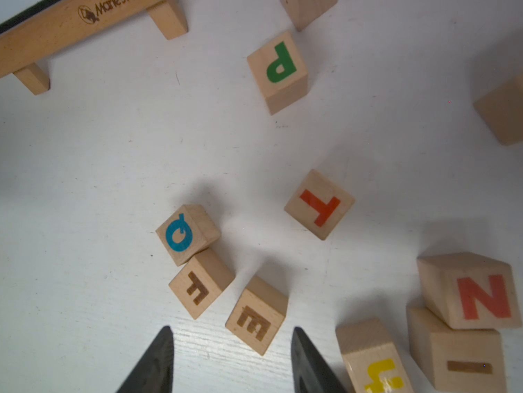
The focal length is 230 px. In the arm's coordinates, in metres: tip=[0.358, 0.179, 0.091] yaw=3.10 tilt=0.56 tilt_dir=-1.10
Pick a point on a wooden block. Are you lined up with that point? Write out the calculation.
Wooden block: pixel (280, 71)
Going straight down, the gripper lands at: (259, 293)
Offset right in the picture ≈ 0.014 m
Offset up in the picture ≈ 0.130 m
Picture right, in the arm's axes = (cos(yaw), sin(yaw)) = (cos(3.10), sin(3.10)) = (-0.999, 0.042)
Picture up, in the arm's axes = (-sin(yaw), cos(yaw)) = (-0.042, -0.999)
Move = offset right × picture right + offset up × picture up = 0.014 × (-0.999, 0.042) + 0.130 × (-0.042, -0.999) = (-0.019, -0.129) m
Goal = tip + move = (0.358, 0.179) + (-0.019, -0.129) = (0.339, 0.050) m
Distance to move = √((-0.019)² + (-0.129)²) = 0.130 m
Lined up (within 0.02 m)? 0.130 ≥ 0.02, so no
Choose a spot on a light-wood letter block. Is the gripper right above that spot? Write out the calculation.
Light-wood letter block: pixel (457, 358)
Going straight down, the gripper lands at: (259, 293)
Offset right in the picture ≈ 0.103 m
Offset up in the picture ≈ -0.020 m
Picture right, in the arm's axes = (cos(yaw), sin(yaw)) = (cos(3.10), sin(3.10)) = (-0.999, 0.042)
Picture up, in the arm's axes = (-sin(yaw), cos(yaw)) = (-0.042, -0.999)
Move = offset right × picture right + offset up × picture up = 0.103 × (-0.999, 0.042) + (-0.020) × (-0.042, -0.999) = (-0.102, 0.024) m
Goal = tip + move = (0.358, 0.179) + (-0.102, 0.024) = (0.256, 0.203) m
Distance to move = √((-0.102)² + 0.024²) = 0.105 m
Lined up (within 0.02 m)? 0.105 ≥ 0.02, so no
